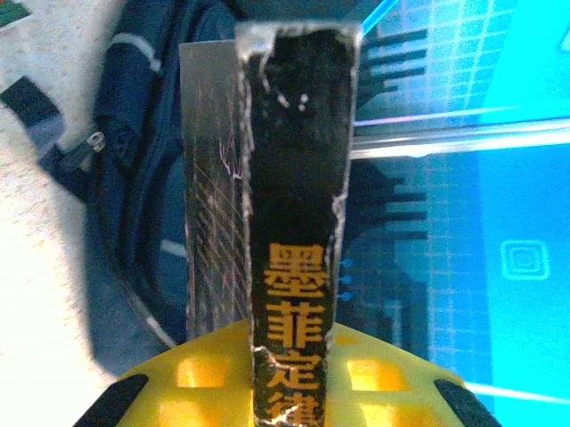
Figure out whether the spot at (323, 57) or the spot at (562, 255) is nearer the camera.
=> The spot at (323, 57)
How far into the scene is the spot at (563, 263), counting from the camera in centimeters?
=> ~64.0 centimeters
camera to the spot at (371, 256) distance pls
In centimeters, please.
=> ~77.1 centimeters
